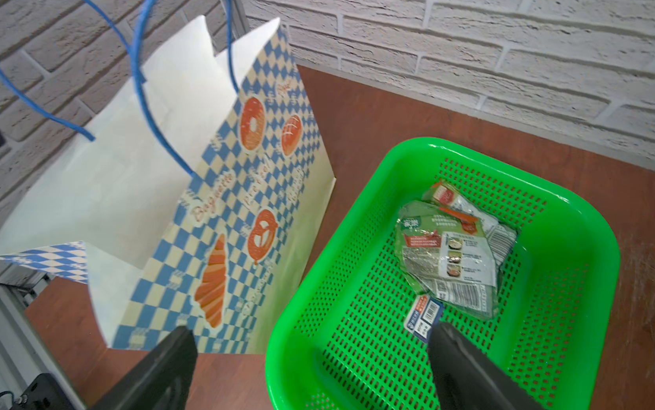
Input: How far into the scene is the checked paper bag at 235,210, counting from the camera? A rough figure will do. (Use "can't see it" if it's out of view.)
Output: roughly 23 cm
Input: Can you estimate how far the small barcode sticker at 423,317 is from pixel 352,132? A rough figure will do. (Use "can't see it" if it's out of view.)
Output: roughly 33 cm
